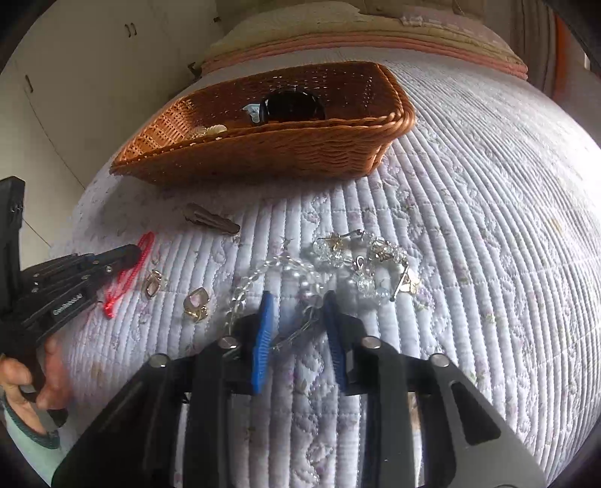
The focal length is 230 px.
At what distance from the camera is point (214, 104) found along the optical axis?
26.9cm

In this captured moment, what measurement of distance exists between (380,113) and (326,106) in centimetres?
11.1

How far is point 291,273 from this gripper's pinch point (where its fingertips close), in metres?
0.023

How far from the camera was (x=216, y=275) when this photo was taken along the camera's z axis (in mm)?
149

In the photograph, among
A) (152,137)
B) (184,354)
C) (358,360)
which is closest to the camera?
(358,360)

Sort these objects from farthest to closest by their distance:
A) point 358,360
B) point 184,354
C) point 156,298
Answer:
1. point 156,298
2. point 184,354
3. point 358,360

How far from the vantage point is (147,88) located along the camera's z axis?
1.050m

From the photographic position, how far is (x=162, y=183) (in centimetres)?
21.0

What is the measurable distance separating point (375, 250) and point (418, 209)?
0.051m

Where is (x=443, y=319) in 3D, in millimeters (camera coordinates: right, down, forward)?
(81, 42, 106)

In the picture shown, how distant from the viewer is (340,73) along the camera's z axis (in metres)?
0.220

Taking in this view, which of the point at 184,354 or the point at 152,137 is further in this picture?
the point at 152,137

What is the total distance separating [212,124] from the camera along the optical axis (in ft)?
0.944

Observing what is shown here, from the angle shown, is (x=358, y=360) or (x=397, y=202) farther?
(x=397, y=202)

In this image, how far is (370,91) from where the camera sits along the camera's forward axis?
0.209m

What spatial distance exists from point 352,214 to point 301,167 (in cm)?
5.2

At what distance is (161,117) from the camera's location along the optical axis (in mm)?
234

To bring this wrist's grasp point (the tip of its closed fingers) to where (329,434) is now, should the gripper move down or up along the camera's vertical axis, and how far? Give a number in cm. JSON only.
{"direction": "down", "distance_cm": 5.6}

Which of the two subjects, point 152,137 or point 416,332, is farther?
point 152,137

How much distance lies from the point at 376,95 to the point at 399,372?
0.730ft

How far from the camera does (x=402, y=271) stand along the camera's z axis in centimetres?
12.7

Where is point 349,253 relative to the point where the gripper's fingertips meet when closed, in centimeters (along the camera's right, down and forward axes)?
(3.0, -3.1, 1.2)

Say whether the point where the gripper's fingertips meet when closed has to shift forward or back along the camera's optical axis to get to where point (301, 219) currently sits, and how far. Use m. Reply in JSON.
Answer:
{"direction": "forward", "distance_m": 0.036}

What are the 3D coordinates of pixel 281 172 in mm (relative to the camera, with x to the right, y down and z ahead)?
(-14, -57, 179)

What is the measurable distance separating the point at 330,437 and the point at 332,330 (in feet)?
0.193

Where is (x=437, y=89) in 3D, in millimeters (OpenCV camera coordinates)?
(255, -285, 298)

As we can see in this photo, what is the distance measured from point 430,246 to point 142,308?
213mm
